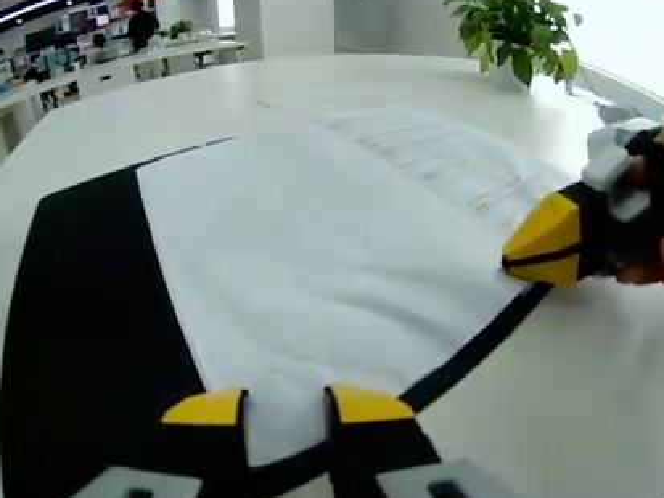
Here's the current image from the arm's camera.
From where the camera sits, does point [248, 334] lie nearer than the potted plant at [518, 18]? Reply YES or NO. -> YES
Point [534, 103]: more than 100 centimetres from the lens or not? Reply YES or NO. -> NO
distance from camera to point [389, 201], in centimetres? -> Estimated at 22.9 centimetres.
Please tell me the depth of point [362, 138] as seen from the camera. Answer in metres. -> 0.315 metres, roughly.
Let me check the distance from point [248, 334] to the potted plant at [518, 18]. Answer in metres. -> roughly 0.958 metres
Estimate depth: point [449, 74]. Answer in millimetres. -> I'd estimate 805 millimetres.
